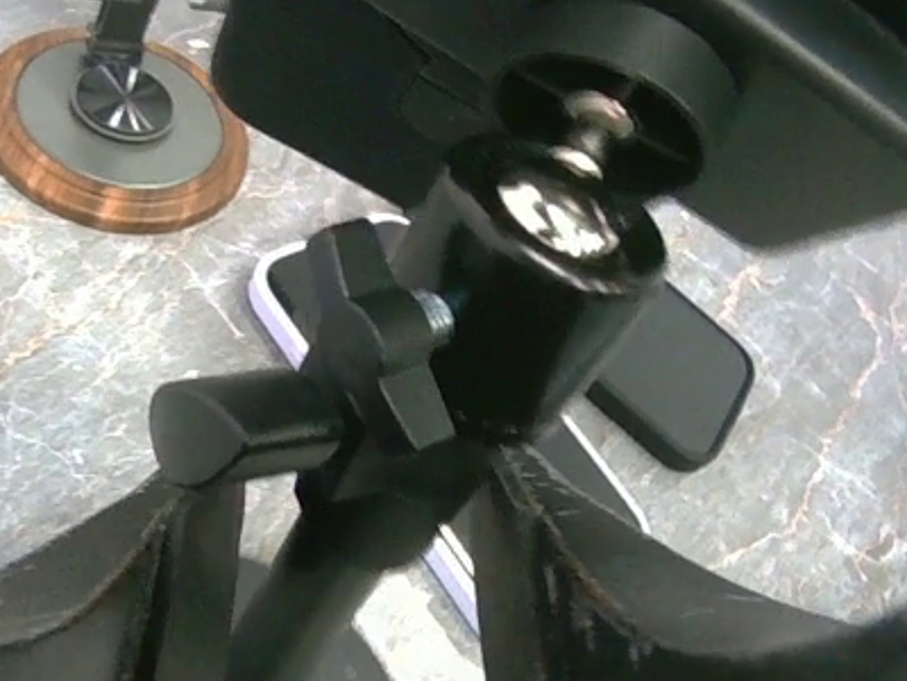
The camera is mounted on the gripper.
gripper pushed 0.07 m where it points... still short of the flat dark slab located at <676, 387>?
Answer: yes
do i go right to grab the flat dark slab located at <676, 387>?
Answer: yes
